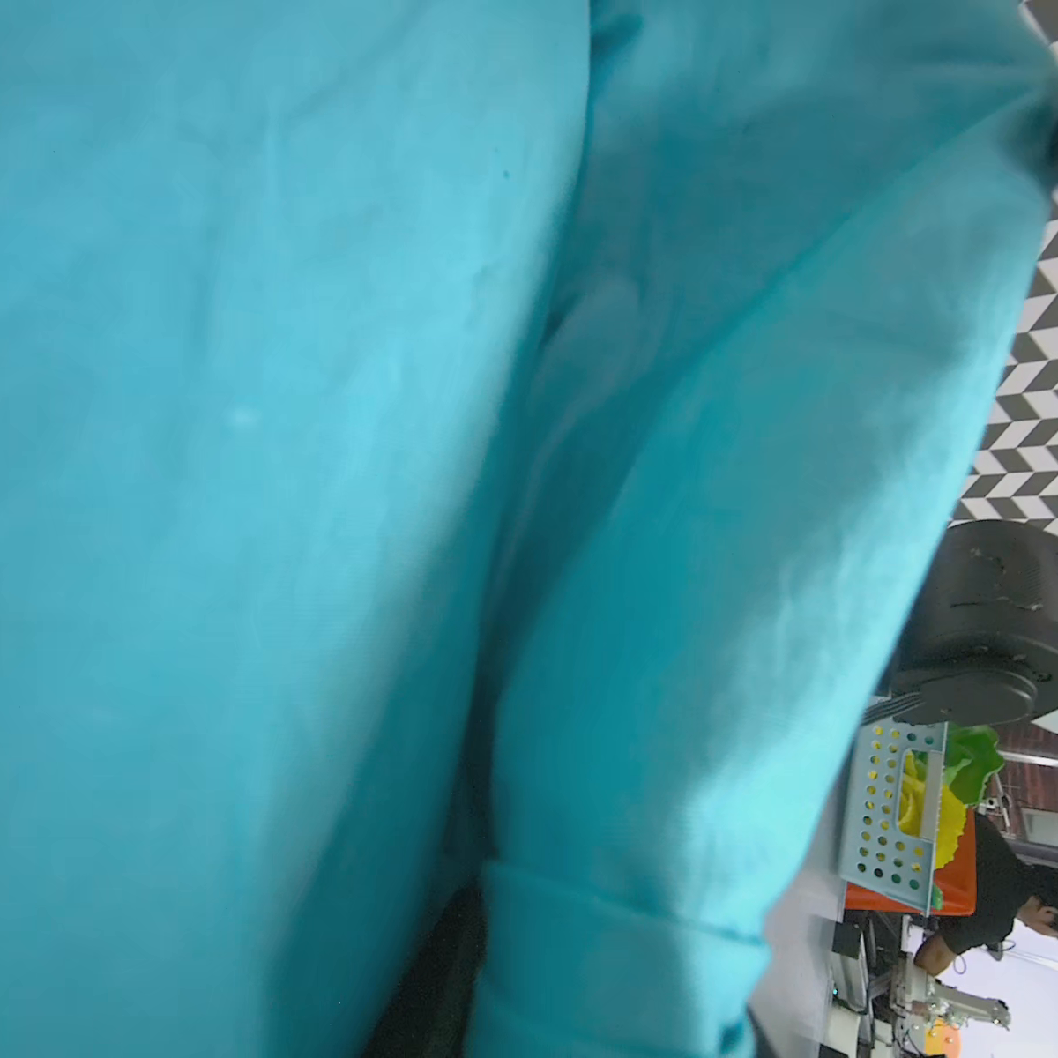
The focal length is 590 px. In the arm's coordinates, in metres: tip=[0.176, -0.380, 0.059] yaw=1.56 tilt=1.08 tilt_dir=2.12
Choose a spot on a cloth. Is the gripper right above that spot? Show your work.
Cloth: at (250, 383)
Spot straight below the gripper: (522, 887)
Gap right in the image ≈ -0.048 m
Gap up in the image ≈ 0.065 m
Image right, in the arm's axes = (cos(yaw), sin(yaw)) = (cos(1.56), sin(1.56)) = (0.011, 1.000)
Image up, in the arm's axes = (-sin(yaw), cos(yaw)) = (-1.000, 0.011)
Move = gap right · image right + gap up · image up = -0.048 · (0.011, 1.000) + 0.065 · (-1.000, 0.011) = (-0.066, -0.047) m
Goal = tip + move = (0.176, -0.380) + (-0.066, -0.047) = (0.110, -0.427) m
Length of the move = √((-0.066)² + (-0.047)²) = 0.081 m
Lined up (within 0.02 m)? 0.081 ≥ 0.02, so no
